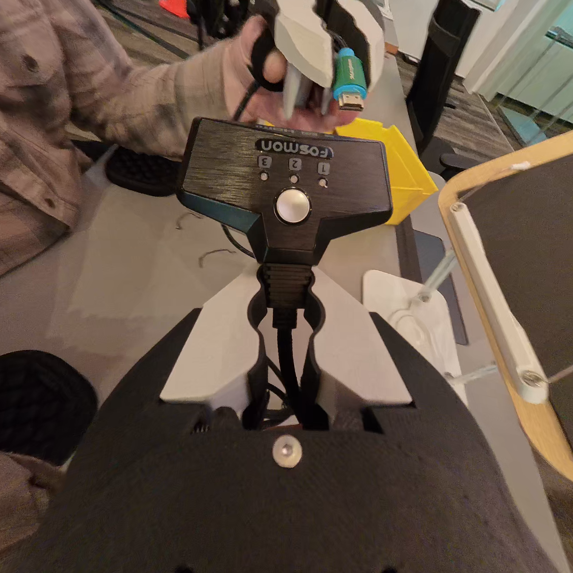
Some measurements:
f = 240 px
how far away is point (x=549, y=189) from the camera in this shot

253 mm

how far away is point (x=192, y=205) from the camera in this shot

106 mm

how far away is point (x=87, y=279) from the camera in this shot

312 mm

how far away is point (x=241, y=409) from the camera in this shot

73 mm

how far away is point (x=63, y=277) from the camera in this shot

306 mm

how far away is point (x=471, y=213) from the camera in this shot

283 mm

